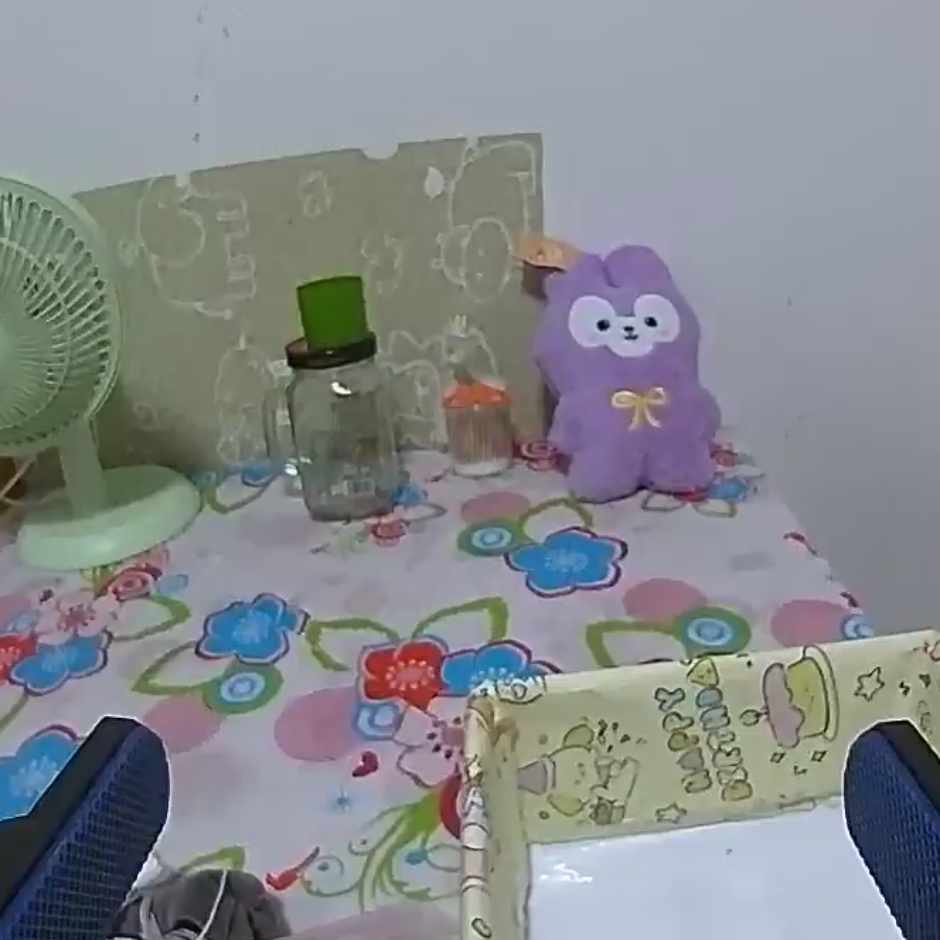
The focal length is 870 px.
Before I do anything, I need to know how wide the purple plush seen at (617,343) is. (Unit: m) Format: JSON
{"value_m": 0.122}
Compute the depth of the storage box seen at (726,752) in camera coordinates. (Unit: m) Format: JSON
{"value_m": 0.337}
